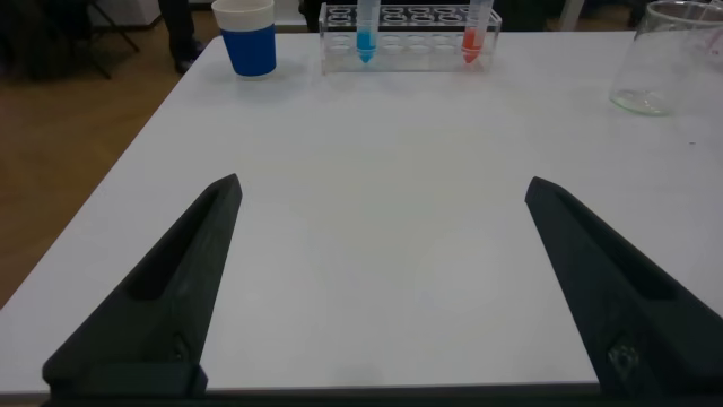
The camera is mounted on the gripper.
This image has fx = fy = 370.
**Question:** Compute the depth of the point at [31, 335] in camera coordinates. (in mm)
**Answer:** 237

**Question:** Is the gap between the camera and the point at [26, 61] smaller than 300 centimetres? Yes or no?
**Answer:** yes

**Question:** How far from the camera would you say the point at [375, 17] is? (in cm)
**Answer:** 47.6

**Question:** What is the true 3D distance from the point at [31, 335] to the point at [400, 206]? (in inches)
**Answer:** 11.0

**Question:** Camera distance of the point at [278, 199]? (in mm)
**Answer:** 329

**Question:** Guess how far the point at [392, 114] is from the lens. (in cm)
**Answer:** 43.4

